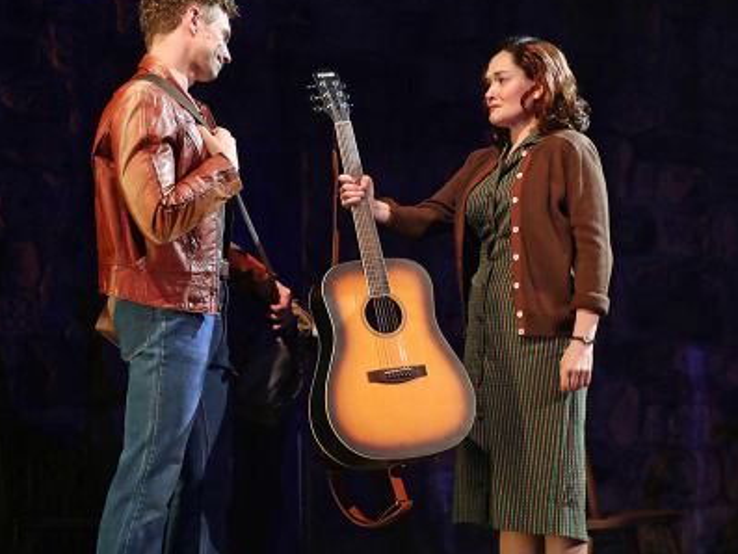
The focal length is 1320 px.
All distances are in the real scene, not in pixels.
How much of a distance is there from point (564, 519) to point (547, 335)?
1.48 ft

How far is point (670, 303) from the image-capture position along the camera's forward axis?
5.91 meters

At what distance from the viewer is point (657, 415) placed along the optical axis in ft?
19.1

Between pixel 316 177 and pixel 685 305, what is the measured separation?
174 centimetres

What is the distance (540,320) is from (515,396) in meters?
0.21

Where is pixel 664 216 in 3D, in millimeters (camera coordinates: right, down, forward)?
(1321, -269, 5973)

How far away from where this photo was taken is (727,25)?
614 centimetres

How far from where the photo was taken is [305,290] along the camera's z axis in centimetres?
550

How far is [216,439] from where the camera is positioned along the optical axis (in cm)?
316

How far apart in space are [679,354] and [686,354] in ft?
0.12

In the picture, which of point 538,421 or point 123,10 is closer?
point 538,421

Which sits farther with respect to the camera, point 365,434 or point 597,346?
point 597,346

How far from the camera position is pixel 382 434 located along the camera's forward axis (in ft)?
10.2

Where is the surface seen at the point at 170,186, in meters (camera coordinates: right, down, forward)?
(-0.44, -0.20, 2.94)

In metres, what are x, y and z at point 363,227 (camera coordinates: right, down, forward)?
(-0.01, -0.12, 3.36)

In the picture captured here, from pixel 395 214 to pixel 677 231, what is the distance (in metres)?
2.72

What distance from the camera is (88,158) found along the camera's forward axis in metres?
5.56

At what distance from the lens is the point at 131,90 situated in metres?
3.02

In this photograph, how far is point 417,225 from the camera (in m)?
3.61

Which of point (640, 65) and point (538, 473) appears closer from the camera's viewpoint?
point (538, 473)

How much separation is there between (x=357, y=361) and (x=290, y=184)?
8.56 ft
